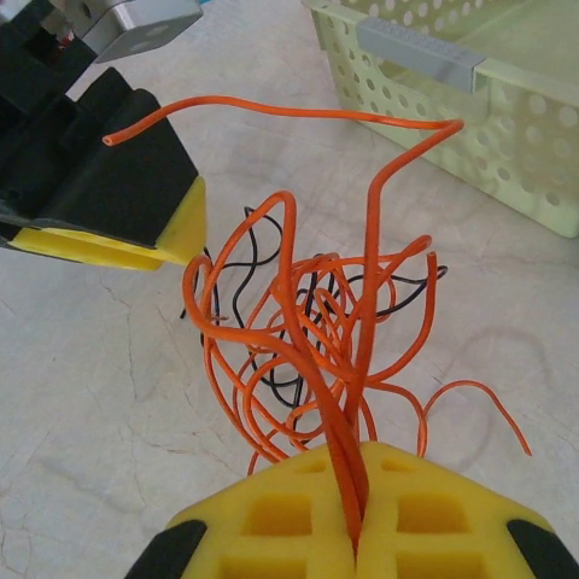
Q: Would lifting the light-green perforated plastic basket at pixel (559,59) straight up in the picture leave it on the right side of the image?
A) yes B) no
A: A) yes
Q: Does the light-green perforated plastic basket at pixel (559,59) come before or after the image centre in a right-to-left scan?
A) before B) after
A: A) before
